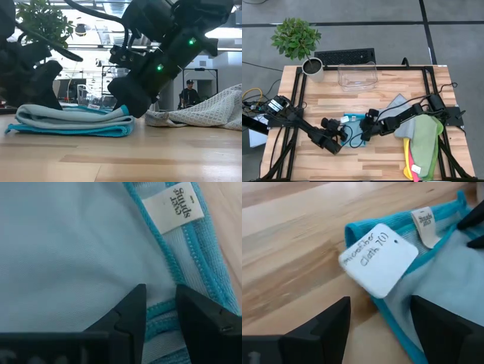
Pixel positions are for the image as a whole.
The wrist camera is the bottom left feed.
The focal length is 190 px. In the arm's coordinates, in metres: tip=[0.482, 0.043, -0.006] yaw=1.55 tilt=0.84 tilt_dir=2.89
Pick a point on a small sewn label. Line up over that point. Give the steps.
Small sewn label: pixel (176, 206)
Going straight down, the gripper lands at: (160, 291)
Gap right in the image ≈ 0.008 m
Gap up in the image ≈ 0.052 m
Image right, in the arm's axes = (cos(yaw), sin(yaw)) = (cos(1.55), sin(1.55)) = (0.021, 1.000)
Image up, in the arm's axes = (-sin(yaw), cos(yaw)) = (-1.000, 0.021)
Move = gap right × image right + gap up × image up = 0.008 × (0.021, 1.000) + 0.052 × (-1.000, 0.021) = (-0.052, 0.009) m
Target = tip + move = (0.482, 0.043) + (-0.052, 0.009) = (0.430, 0.052) m
Distance to move = √((-0.052)² + 0.009²) = 0.053 m
Already lined up (within 0.02 m)? 0.053 ≥ 0.02, so no
